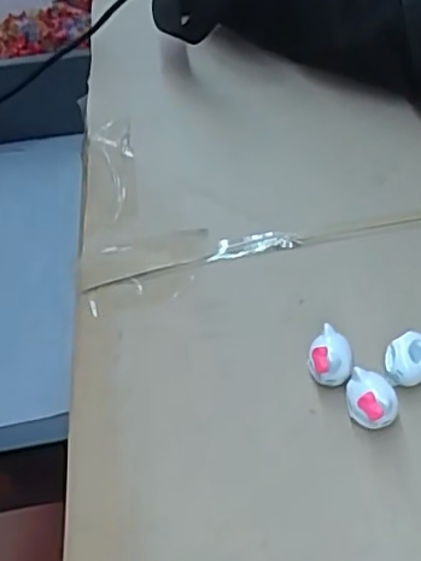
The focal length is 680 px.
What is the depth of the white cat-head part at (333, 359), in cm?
32.0
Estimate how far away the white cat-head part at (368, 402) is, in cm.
30.3
